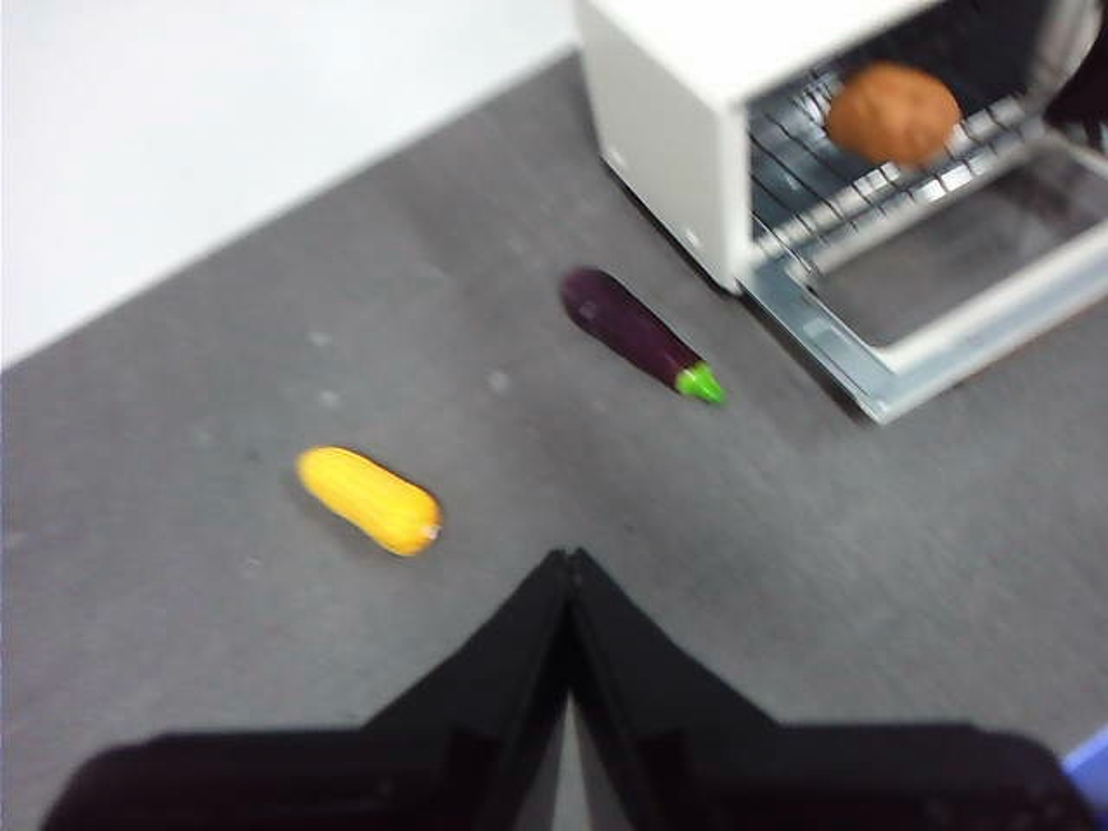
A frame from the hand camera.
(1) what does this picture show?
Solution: it's a view from above of some play-looking vegetables on a grey surface beside an open white toaster oven.
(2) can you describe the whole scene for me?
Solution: a grey surface has a yellow squash-like item and a purple eggplant with a green end lying on it. at the upper right there's a white toaster oven with its door open and a lumpy orange-brown thing on the rack inside. black gripper parts show along the bottom edge.
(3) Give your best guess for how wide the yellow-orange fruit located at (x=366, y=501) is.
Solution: roughly 4.5 centimeters
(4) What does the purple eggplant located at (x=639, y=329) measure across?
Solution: Somewhere near 4.1 centimeters.
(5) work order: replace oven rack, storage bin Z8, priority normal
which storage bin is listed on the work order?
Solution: the storage bin listed is Z8.
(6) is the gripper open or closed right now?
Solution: looks closed
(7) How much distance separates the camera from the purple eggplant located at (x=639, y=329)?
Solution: Roughly 58.4 centimeters from the viewpoint.
